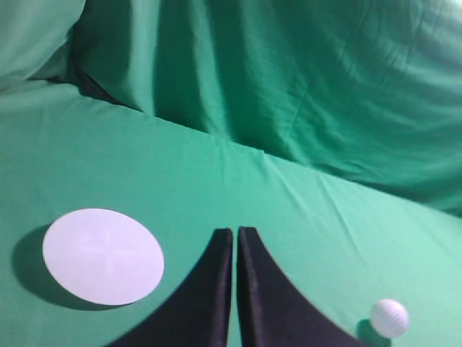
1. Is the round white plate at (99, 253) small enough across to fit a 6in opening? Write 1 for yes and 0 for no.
1
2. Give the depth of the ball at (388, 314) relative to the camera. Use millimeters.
That's 391mm.
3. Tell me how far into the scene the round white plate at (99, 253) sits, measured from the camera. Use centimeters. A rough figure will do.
It's 35cm away.
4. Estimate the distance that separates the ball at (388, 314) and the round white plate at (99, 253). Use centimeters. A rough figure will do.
Around 31cm, point to point.
